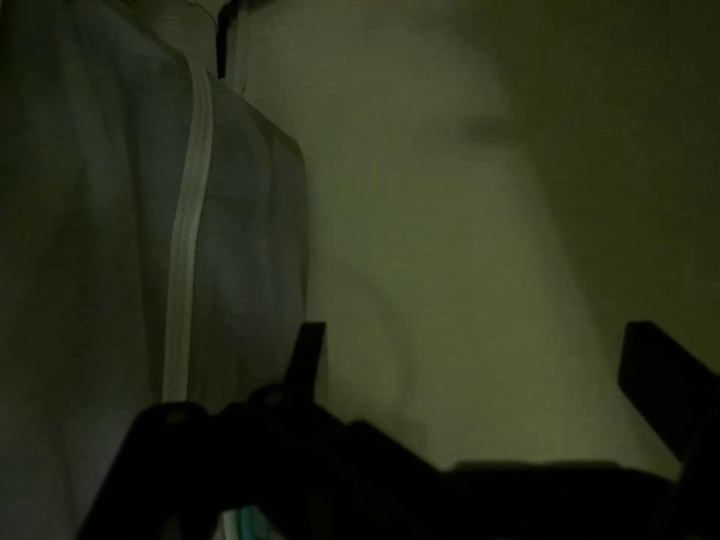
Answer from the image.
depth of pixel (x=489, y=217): 77.4cm
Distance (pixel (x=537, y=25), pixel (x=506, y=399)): 59.7cm
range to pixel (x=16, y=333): 40.2cm
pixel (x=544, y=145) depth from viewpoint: 78.6cm
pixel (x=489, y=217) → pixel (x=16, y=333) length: 58.1cm
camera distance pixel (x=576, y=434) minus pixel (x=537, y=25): -25.7cm
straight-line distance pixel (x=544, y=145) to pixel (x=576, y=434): 40.3cm
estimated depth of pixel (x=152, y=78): 64.9cm
